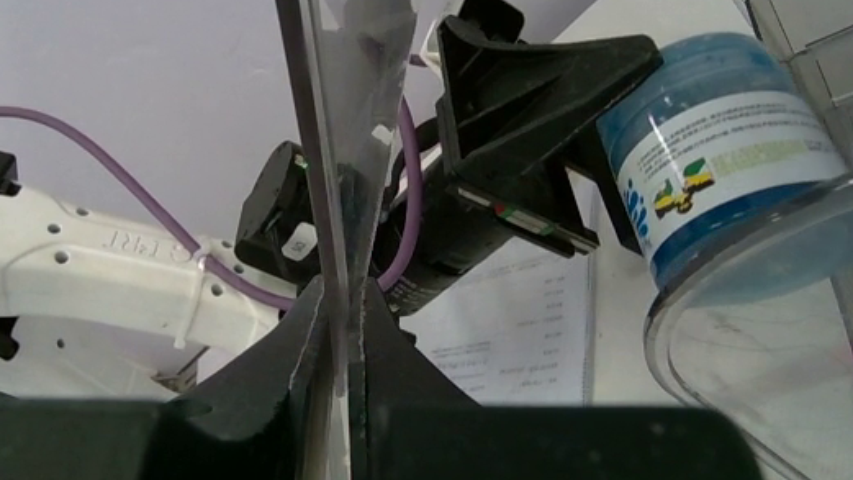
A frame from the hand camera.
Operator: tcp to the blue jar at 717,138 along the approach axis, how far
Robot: 6 cm.
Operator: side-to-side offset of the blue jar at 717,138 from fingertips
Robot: Right: 11 cm.
